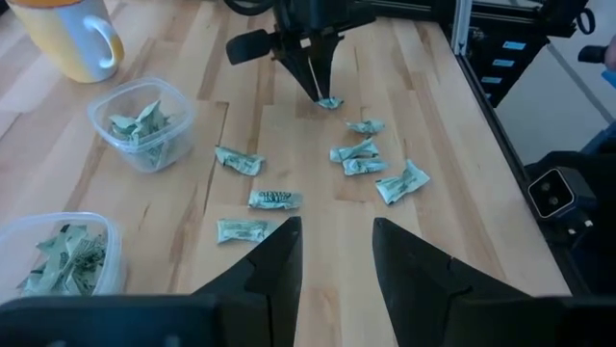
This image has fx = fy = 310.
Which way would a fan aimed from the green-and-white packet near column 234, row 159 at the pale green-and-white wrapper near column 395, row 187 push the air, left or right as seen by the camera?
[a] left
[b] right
[b] right
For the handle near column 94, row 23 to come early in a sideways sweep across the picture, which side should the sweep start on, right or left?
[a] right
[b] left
[b] left
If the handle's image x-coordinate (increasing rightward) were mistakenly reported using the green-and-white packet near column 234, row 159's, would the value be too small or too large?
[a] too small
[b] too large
[b] too large
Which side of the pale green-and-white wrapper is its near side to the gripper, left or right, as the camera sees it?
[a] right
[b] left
[b] left
